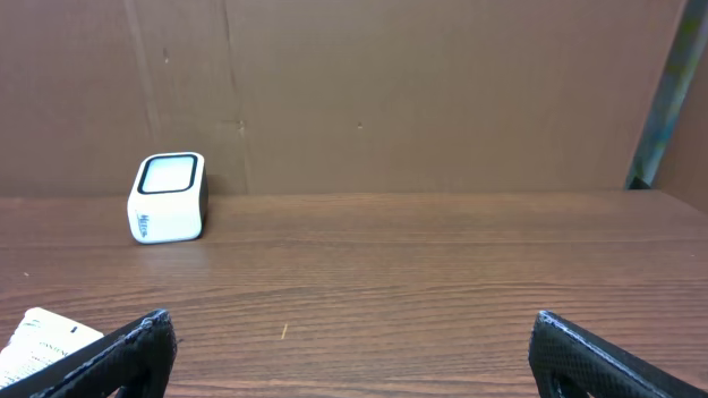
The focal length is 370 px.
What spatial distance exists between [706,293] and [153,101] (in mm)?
776

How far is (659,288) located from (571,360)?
0.45m

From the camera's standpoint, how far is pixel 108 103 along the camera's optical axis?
1.904 ft

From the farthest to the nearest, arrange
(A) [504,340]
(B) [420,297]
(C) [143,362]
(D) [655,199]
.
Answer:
(D) [655,199] → (B) [420,297] → (A) [504,340] → (C) [143,362]

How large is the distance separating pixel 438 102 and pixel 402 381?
0.43 meters

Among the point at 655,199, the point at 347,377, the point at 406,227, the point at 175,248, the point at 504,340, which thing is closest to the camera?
the point at 347,377

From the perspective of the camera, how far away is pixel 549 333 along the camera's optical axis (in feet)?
0.28

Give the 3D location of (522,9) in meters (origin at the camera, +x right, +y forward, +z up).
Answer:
(0.251, 0.542, 0.281)

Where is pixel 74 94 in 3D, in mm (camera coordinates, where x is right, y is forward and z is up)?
(-446, 573, 166)

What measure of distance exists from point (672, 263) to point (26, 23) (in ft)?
3.09

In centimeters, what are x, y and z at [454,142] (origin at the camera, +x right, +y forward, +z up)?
(17.1, 62.4, 9.6)

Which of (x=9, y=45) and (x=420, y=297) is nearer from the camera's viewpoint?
(x=420, y=297)

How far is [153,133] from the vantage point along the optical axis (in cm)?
60.3

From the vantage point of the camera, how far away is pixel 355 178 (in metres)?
0.65

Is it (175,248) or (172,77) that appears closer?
(175,248)

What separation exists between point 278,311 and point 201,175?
0.25m

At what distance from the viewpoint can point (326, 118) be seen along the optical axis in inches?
23.66

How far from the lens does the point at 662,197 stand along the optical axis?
63.8cm

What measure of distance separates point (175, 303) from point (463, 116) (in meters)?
0.50

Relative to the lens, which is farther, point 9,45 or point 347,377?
point 9,45

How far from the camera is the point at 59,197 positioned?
0.63 m

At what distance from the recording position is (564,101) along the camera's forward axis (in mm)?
600

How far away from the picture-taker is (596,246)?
1.623 ft
